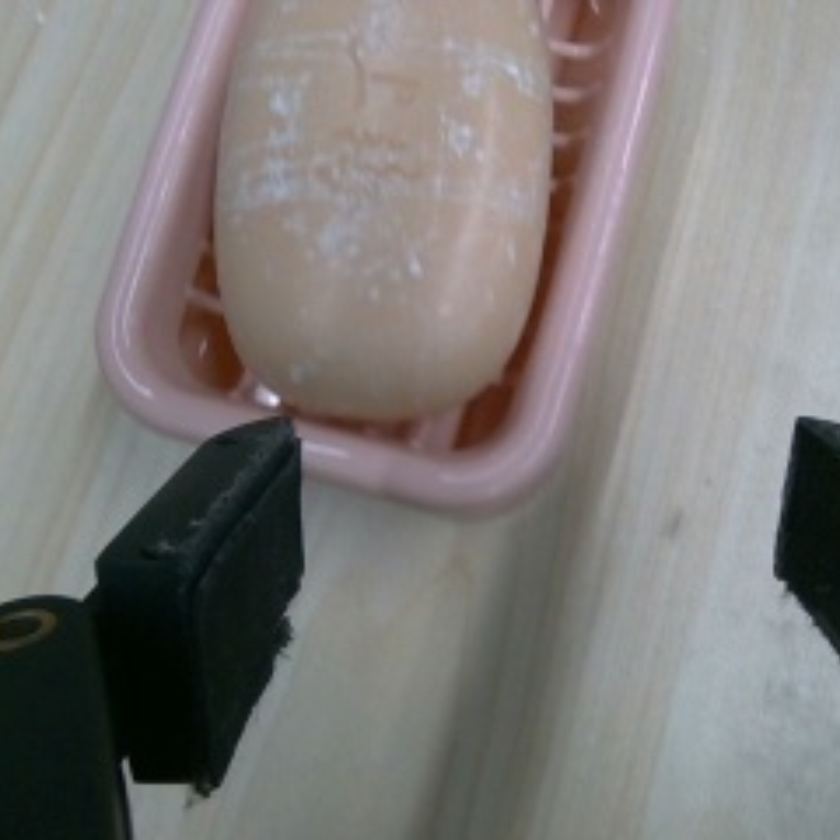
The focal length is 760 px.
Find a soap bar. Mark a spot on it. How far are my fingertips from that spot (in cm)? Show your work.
Where the fingertips would meet: at (545, 463), depth ≈ 11.2 cm
Soap bar: at (386, 141), depth ≈ 12.4 cm
Forward = object depth - fingertip depth = 12.4 - 11.2 = 1.2 cm
Right of the fingertips ≈ -2.5 cm
Down from the fingertips ≈ -5.2 cm
Straight-line distance = sqrt(forward^2 + right^2 + down^2) = sqrt(1.2^2 + (-2.5)^2 + (-5.2)^2) = 5.9 cm
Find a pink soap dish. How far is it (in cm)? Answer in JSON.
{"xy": [456, 463], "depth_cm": 12.6}
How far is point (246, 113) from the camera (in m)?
0.13
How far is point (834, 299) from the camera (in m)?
0.16
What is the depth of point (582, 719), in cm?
15.0
